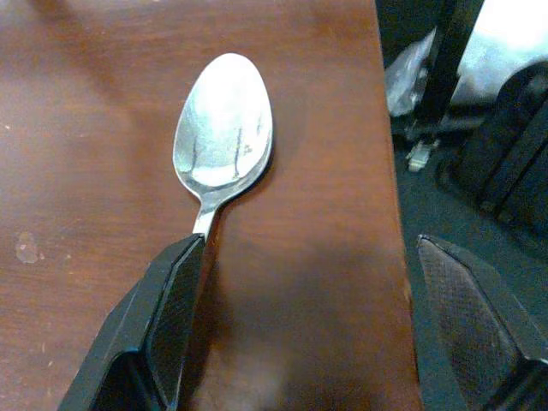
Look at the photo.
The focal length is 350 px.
- Distance from camera to the point at (208,147): does it exceed 24 centimetres?
[1] No
[2] Yes
- [1] No
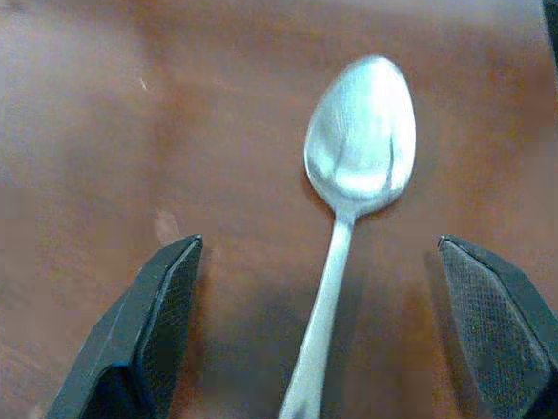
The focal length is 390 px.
- Distance from camera to the spoon near (356,165): does it exceed 9 centimetres?
[1] No
[2] Yes
- [2] Yes
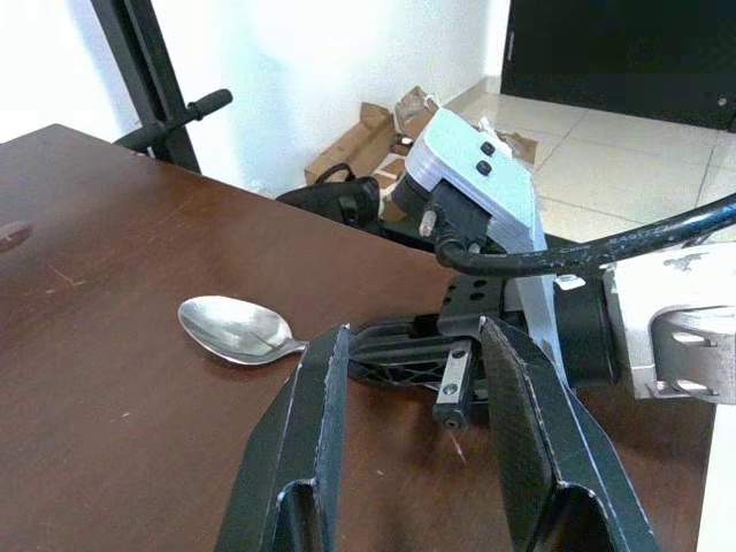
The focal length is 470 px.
- Distance from camera to the spoon near (236,327): does it exceed 67 centimetres?
[1] Yes
[2] No
- [2] No
